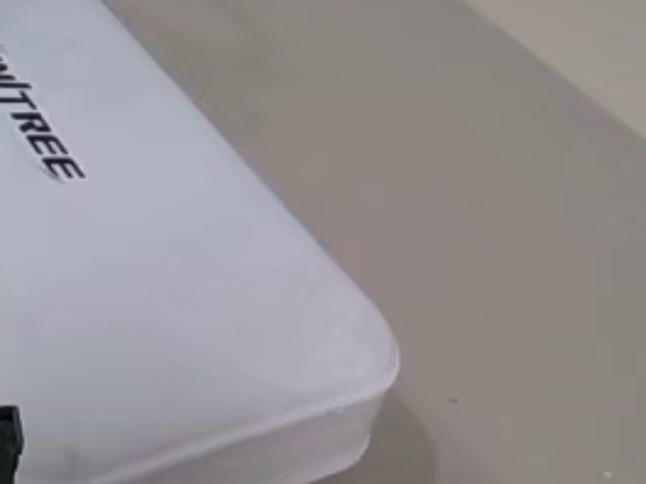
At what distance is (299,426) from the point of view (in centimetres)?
16.3

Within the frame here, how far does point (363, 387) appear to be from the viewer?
0.169m

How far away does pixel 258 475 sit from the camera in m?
0.166

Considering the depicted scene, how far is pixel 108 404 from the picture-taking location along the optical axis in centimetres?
15.0

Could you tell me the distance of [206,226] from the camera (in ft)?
0.634

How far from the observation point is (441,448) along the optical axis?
202 millimetres

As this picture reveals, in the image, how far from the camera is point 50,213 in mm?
184

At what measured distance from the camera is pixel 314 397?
16.4 cm
